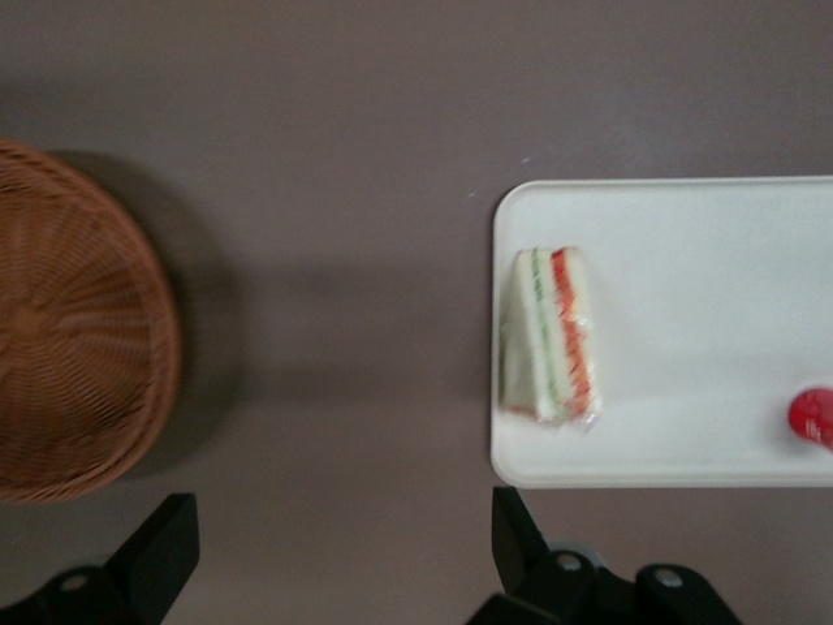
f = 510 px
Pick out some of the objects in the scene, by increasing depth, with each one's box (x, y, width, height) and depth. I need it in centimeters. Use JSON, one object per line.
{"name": "wrapped sandwich", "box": [501, 247, 99, 177], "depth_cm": 35.8}
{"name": "white tray", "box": [492, 177, 341, 310], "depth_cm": 42.1}
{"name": "brown wicker basket", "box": [0, 139, 181, 362], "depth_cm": 43.6}

